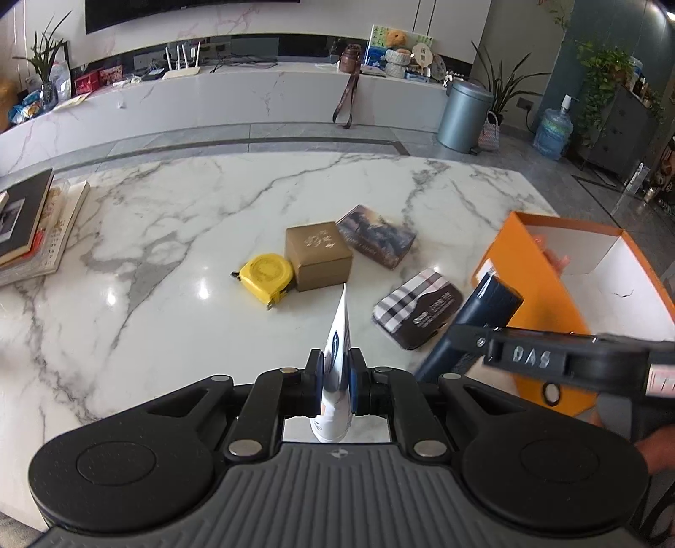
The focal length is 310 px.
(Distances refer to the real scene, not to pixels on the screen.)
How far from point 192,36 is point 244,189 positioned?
1567 millimetres

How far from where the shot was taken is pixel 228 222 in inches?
15.46

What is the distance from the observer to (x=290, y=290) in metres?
0.337

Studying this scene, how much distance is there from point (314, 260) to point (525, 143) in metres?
2.599

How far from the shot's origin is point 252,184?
455 millimetres

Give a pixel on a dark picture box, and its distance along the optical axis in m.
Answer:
(376, 234), 0.378 m

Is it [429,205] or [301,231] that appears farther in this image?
[429,205]

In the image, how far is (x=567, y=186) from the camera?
171.4cm

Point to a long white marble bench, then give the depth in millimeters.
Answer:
[253,97], 1390 millimeters

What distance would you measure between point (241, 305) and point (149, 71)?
179.1cm

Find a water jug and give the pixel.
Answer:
(553, 133)

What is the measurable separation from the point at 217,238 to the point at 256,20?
5.385ft

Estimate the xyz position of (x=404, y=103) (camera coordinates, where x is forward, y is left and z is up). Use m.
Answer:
(1.574, -0.378, 1.022)

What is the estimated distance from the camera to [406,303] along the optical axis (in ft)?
1.049

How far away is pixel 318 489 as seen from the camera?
0.159 feet

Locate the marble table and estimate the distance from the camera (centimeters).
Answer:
(169, 236), 36.4 centimeters

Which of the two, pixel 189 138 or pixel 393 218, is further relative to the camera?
pixel 189 138

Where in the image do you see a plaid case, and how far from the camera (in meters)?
[418, 308], 0.317 meters

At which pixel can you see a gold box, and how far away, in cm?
(319, 255), 31.4 cm

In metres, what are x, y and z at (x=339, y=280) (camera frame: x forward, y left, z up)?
(0.344, -0.001, 0.002)

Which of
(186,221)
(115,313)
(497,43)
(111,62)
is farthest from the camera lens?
(497,43)

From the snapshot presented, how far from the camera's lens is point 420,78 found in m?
1.537

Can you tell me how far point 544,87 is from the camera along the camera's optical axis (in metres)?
1.753
